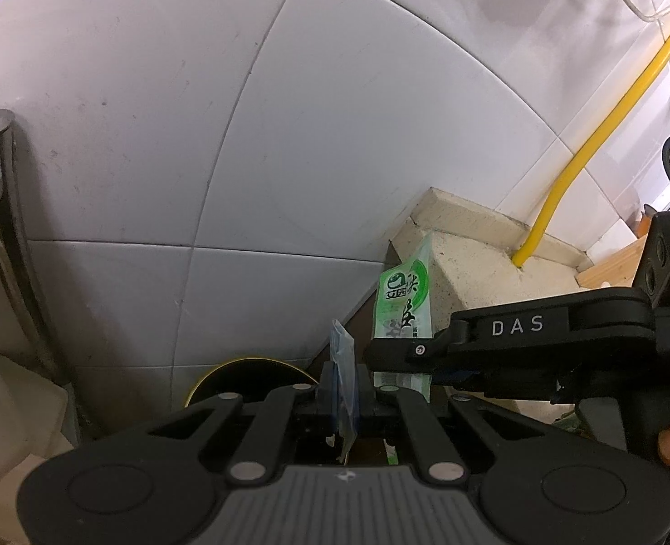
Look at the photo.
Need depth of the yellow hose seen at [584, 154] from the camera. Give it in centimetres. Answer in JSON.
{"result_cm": 32.7}
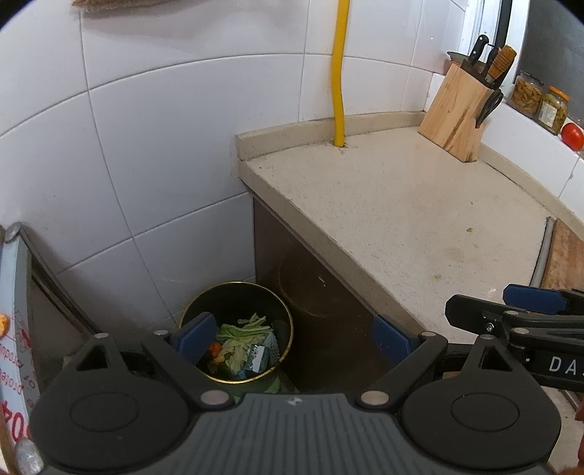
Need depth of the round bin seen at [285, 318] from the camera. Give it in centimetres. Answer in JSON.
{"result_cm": 56.3}
